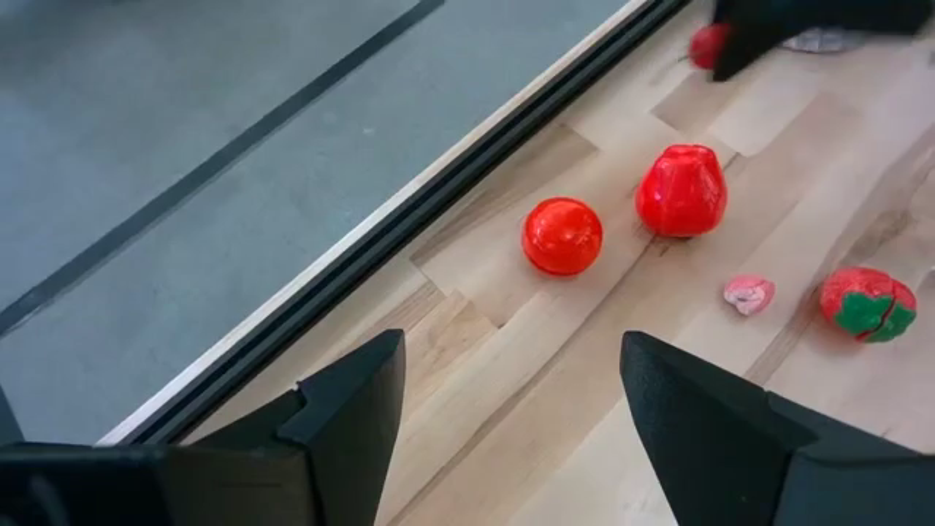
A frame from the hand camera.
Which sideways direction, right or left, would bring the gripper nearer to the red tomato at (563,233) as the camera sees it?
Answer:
right
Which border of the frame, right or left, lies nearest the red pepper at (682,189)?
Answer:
right
